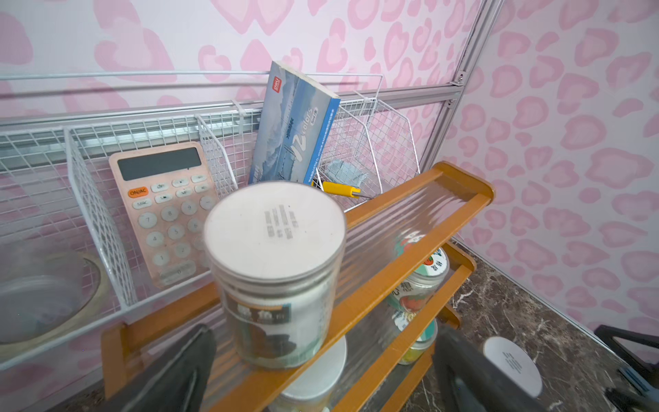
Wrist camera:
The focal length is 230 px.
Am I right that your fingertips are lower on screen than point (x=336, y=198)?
yes

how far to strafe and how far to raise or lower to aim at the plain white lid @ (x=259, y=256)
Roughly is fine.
left 3 centimeters, then up 1 centimeter

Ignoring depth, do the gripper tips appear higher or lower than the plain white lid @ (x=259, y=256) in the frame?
lower

